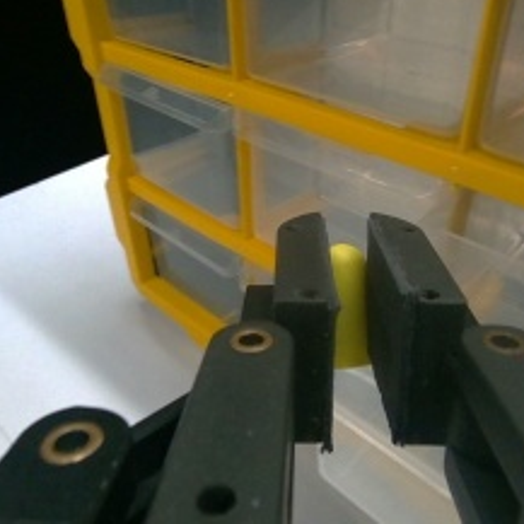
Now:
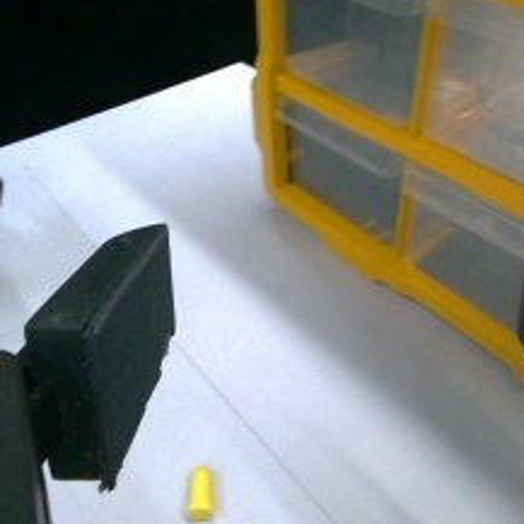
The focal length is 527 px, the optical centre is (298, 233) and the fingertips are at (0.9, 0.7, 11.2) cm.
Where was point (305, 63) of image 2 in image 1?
[156, 163]
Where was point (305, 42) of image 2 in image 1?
[153, 141]
